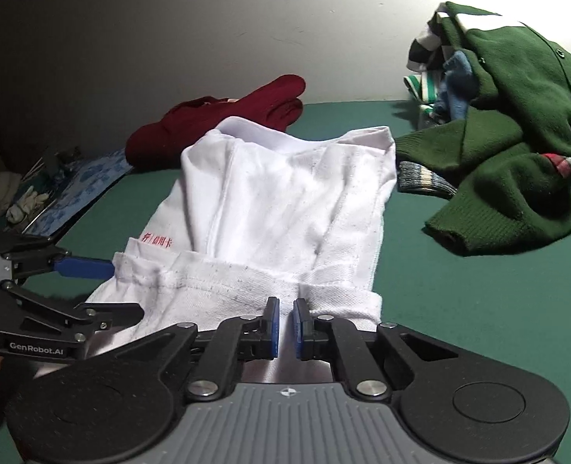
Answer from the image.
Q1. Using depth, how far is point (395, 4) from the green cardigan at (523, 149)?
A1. My estimate is 34.5 cm.

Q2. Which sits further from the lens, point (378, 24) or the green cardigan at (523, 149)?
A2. I'd go with point (378, 24).

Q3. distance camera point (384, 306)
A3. Estimated at 16.9 cm.

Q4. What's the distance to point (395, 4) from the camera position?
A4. Point (395, 4) sits about 34.1 cm away.

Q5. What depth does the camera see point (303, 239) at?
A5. 20.7 cm, roughly.

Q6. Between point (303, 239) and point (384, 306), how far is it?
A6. It's about 7.5 cm.

